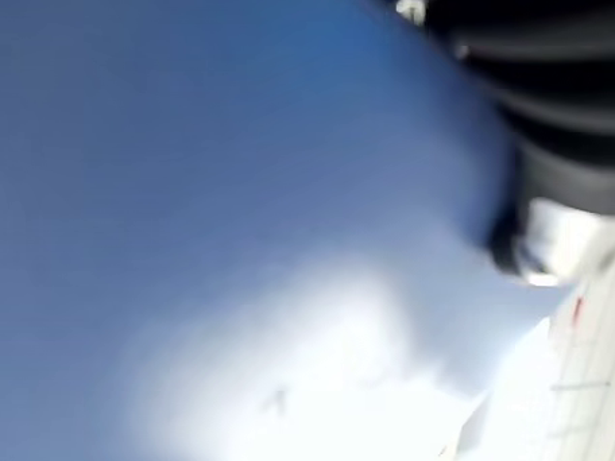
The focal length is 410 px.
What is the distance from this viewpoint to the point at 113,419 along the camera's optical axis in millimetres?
92

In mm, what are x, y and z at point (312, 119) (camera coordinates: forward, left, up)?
(71, -1, 20)

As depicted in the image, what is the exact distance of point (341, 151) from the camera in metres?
0.076

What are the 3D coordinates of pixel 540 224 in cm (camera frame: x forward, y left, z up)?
(8.6, -5.2, 0.1)

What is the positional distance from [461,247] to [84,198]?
0.268 ft

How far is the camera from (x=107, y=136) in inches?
2.54

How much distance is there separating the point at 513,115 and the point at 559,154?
0.038ft

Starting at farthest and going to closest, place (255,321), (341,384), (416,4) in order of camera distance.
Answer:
(341,384) > (255,321) > (416,4)

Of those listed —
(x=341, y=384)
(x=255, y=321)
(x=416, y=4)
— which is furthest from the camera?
(x=341, y=384)

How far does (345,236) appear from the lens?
86 mm

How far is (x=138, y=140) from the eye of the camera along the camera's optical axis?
0.066 m

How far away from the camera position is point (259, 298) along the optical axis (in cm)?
8.8

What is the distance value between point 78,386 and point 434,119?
0.086 m

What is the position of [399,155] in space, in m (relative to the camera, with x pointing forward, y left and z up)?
(0.081, -0.019, 0.016)

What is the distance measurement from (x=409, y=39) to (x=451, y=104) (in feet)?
0.053

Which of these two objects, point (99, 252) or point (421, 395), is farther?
point (421, 395)

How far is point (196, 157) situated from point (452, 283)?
0.243 feet

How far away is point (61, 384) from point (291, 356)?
0.148 ft

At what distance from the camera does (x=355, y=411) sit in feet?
0.395

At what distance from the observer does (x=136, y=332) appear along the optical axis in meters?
0.083

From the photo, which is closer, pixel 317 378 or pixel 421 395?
pixel 317 378

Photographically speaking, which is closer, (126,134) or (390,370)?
(126,134)

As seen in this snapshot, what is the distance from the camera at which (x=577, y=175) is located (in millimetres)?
69
